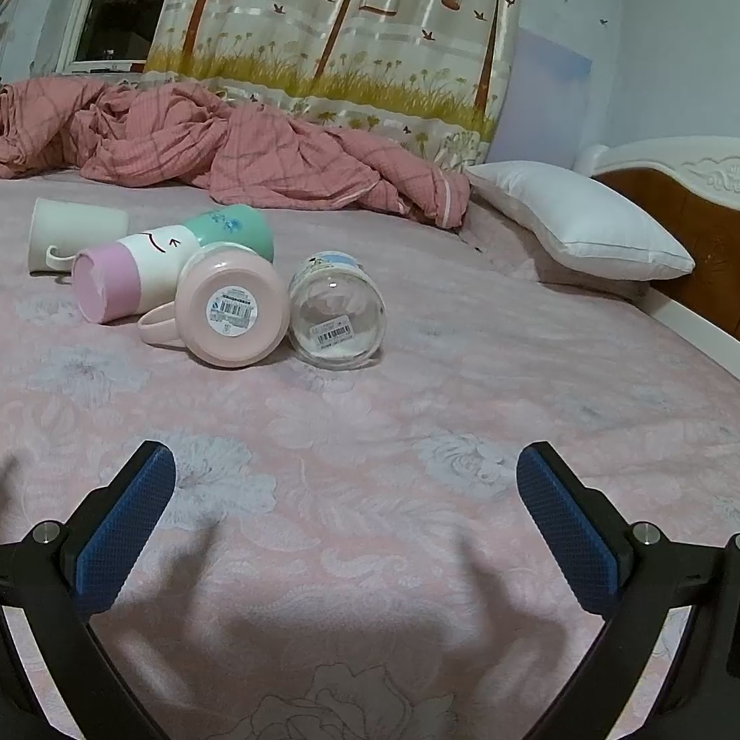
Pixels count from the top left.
Can you see whether the pink mug seen at <230, 308> or the white mug seen at <79, 234> is farther from the camera?
=> white mug
To pick up the pink mug seen at <230, 308>, how wide is it across in centimetres? Number only.
=> 8.2
